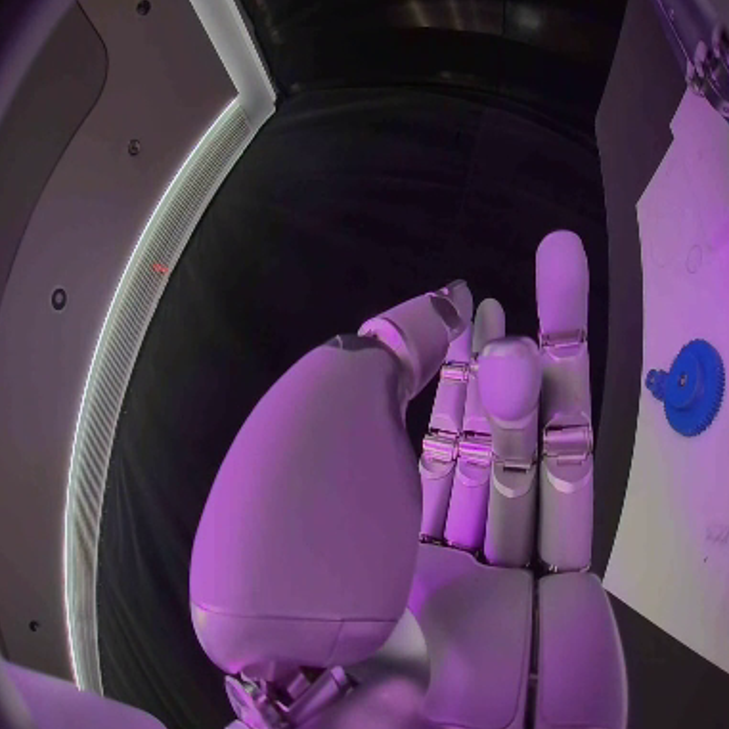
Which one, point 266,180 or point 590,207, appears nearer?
point 590,207

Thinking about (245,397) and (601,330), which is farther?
(245,397)

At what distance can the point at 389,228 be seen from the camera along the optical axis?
0.640 m

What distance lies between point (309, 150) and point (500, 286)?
2.709 feet

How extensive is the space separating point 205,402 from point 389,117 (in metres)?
0.983

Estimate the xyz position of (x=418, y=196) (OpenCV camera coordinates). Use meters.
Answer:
(0.136, -0.367, 0.641)

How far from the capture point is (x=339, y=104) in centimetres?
92.6

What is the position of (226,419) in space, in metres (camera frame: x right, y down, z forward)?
(-0.393, 0.118, 0.676)

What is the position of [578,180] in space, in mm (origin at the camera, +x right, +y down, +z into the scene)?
(591, -441, 512)

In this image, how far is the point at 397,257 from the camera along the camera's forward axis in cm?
60.8

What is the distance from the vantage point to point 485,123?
0.656m

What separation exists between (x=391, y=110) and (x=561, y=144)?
59.8 cm

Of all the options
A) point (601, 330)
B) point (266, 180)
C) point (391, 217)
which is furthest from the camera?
point (266, 180)

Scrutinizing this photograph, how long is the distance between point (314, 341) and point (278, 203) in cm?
49.7

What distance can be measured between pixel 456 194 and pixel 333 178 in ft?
1.300

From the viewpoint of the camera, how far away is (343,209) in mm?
714

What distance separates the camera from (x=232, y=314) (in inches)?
30.19

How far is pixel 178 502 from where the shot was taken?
67.3 centimetres

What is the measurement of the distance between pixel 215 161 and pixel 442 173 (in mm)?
1140

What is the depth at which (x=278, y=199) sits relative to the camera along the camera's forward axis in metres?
0.847

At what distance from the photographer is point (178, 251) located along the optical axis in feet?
3.419

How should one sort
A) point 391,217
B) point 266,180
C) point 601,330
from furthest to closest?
point 266,180
point 391,217
point 601,330

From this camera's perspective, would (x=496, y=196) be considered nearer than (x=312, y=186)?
Yes
